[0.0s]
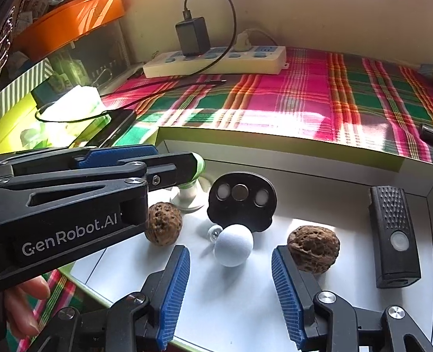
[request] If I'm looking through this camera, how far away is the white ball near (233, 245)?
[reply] Its depth is about 5.1 inches.
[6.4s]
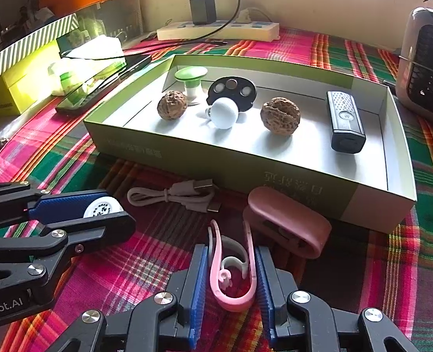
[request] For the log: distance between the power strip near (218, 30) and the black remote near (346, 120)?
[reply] ~13.8 inches
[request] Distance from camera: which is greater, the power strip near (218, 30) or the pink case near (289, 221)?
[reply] My answer is the power strip.
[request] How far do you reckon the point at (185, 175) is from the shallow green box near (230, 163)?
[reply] Best guess: 1.6 inches.
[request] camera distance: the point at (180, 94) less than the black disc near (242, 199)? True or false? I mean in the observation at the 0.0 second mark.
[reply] false
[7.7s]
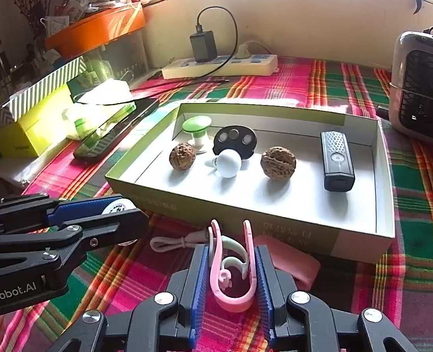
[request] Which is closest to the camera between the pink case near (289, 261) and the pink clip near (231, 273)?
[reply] It looks like the pink clip is nearer.
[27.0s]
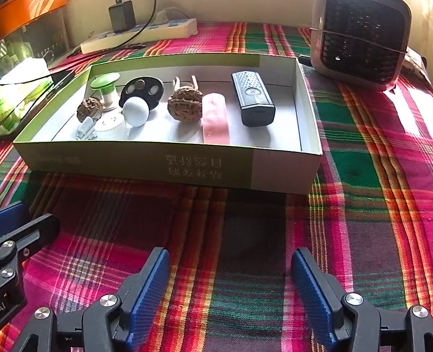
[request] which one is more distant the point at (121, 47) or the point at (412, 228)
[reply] The point at (121, 47), I'd say.
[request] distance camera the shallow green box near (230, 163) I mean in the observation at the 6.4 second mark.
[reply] About 5.4 inches from the camera.
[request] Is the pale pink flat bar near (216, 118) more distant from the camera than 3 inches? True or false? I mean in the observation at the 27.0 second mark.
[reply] true
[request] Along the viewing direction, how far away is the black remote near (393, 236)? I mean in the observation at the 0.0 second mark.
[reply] It's 4.3 inches away.
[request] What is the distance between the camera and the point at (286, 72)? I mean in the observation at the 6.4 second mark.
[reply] That's 8.7 inches.
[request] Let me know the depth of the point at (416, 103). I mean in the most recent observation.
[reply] Its depth is about 9.3 inches.
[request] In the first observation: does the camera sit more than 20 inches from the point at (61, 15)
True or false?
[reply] false
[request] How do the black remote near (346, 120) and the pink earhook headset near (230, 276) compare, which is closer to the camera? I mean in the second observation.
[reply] The pink earhook headset is the nearer one.
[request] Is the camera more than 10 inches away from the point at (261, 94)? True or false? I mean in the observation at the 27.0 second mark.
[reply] false
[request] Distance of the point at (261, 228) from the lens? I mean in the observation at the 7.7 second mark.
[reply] About 6.2 inches.
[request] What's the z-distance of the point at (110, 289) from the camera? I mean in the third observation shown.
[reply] The camera is 6.5 inches from the point at (110, 289).
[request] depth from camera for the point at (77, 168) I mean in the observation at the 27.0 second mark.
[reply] The camera is 6.4 inches from the point at (77, 168).
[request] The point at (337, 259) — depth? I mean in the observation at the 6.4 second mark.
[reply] That's 4.6 inches.
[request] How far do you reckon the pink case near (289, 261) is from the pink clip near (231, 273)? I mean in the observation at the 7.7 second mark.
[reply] Around 1.8 inches.
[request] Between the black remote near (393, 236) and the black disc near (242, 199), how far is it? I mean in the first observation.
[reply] It comes to 3.8 inches.
